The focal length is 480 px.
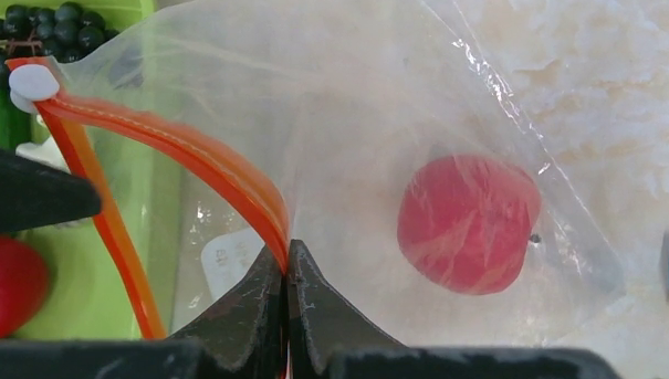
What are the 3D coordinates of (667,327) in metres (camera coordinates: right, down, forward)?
(0.195, 0.081, 0.294)

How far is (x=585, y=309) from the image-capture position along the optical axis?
0.303 m

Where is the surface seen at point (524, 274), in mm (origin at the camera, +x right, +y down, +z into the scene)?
(119, 54, 311)

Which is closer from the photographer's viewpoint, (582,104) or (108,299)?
(582,104)

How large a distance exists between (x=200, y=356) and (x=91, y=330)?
38.3cm

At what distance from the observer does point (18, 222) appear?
142 mm

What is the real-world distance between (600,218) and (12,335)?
0.447m

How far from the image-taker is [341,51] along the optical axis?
1.120 ft

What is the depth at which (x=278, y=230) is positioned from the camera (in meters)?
0.127

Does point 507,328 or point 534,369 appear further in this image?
point 507,328

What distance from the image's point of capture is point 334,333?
8.0cm

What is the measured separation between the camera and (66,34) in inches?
13.01

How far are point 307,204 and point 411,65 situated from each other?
0.120 meters

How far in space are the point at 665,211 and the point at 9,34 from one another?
0.475 m

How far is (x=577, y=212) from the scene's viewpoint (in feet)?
1.008

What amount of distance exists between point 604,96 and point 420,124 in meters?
0.112

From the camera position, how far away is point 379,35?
337mm

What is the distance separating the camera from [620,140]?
305 millimetres

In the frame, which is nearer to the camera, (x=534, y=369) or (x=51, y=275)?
(x=534, y=369)

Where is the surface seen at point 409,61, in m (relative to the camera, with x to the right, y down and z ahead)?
(0.051, -0.088, 0.332)

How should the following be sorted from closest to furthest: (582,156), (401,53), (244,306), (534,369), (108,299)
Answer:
(534,369) < (244,306) < (582,156) < (401,53) < (108,299)

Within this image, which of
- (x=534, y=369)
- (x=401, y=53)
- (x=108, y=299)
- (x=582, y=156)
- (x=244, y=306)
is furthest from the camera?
(x=108, y=299)

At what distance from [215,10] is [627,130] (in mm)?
290
